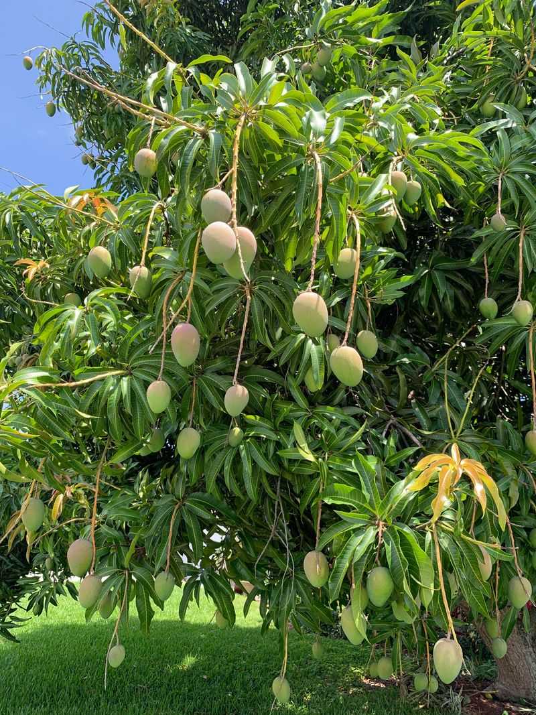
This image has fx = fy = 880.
If I set the thin twig @ column 235, row 192 beside the small unripe mango @ column 245, row 252, which one is bigger?
thin twig
How far into the scene is the small unripe mango @ column 245, row 252, counting from the camera, in cm?
205
